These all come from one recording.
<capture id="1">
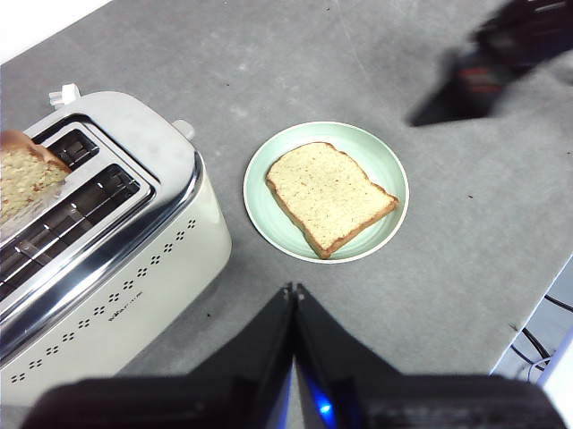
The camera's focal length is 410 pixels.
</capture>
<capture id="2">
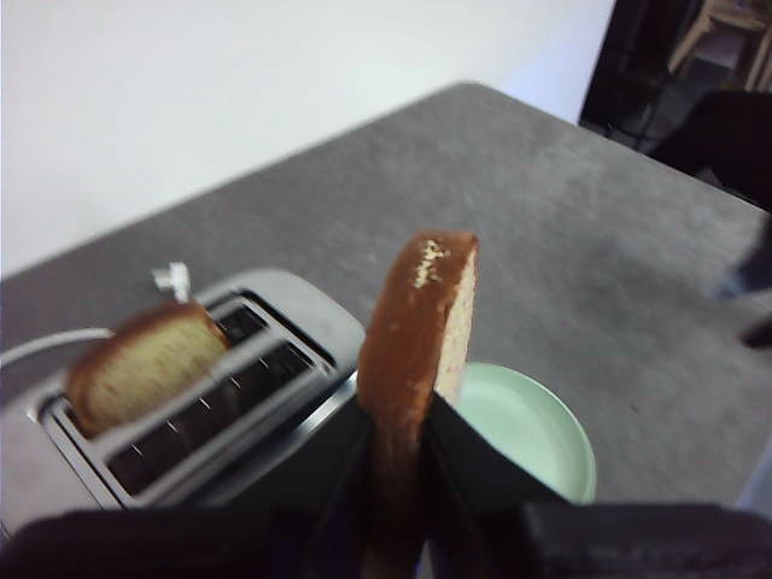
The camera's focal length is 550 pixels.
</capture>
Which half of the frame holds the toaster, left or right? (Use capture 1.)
left
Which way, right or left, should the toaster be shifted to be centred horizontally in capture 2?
right
